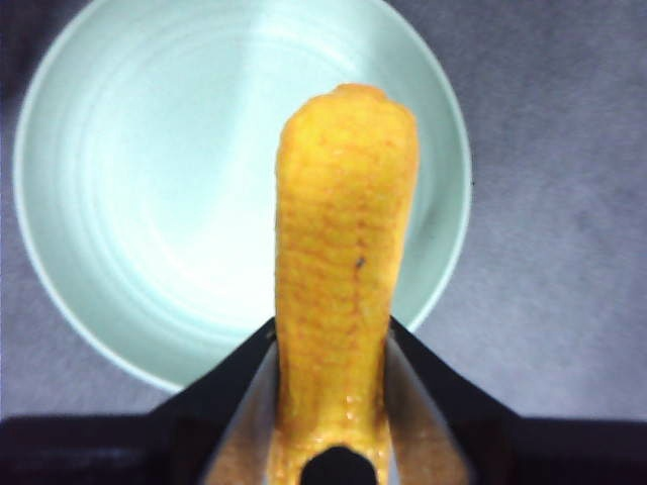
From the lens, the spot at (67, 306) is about 20.5 cm away.
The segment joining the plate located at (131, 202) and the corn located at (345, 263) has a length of 15.8 cm.
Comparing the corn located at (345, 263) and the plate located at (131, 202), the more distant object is the plate.
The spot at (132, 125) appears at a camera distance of 21.3 cm.
